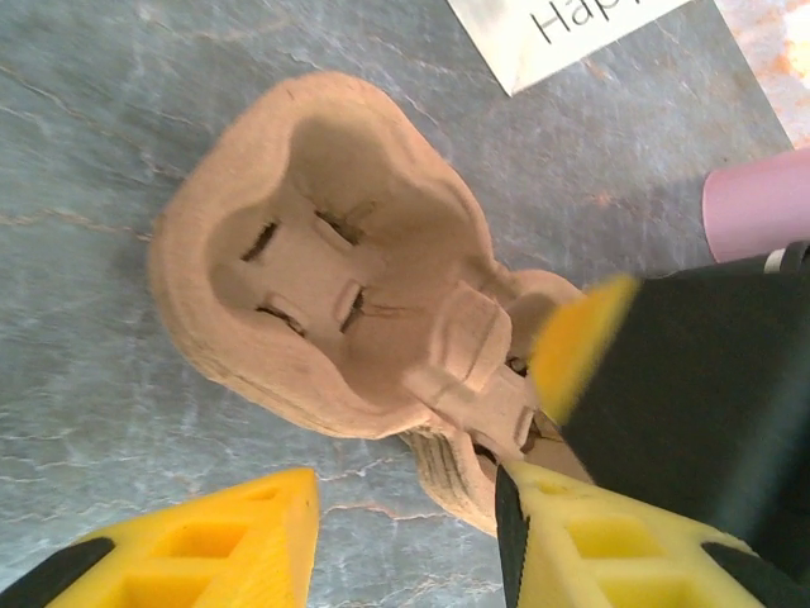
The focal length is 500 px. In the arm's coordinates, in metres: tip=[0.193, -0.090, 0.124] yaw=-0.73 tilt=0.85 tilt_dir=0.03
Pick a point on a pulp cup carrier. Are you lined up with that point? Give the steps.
Pulp cup carrier: at (329, 304)
Spot straight below the gripper: (209, 424)
Gap right in the image ≈ 0.039 m
Gap up in the image ≈ 0.044 m
Image right, in the arm's axes = (cos(yaw), sin(yaw)) = (cos(-0.73), sin(-0.73)) = (0.745, -0.667)
Image up, in the arm's axes = (-sin(yaw), cos(yaw)) = (0.667, 0.745)
Move = gap right × image right + gap up × image up = 0.039 × (0.745, -0.667) + 0.044 × (0.667, 0.745) = (0.058, 0.007) m
Target = tip + move = (0.193, -0.090) + (0.058, 0.007) = (0.251, -0.083) m
Distance to move = √(0.058² + 0.007²) = 0.058 m
Lined up (within 0.02 m)? 0.058 ≥ 0.02, so no
